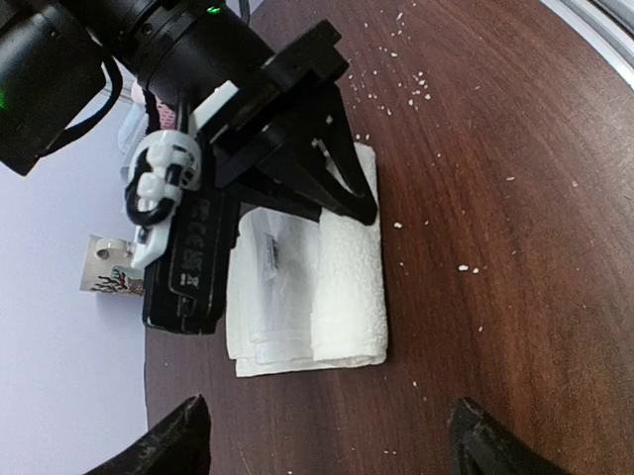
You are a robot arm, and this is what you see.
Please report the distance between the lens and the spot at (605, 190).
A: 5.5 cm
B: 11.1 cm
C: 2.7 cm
B
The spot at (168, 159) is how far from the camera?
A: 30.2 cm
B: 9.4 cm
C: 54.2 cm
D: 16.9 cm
B
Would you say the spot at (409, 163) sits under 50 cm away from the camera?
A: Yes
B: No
A
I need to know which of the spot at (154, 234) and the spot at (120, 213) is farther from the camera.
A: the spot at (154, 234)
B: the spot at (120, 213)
B
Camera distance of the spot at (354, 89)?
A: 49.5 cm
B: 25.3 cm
B
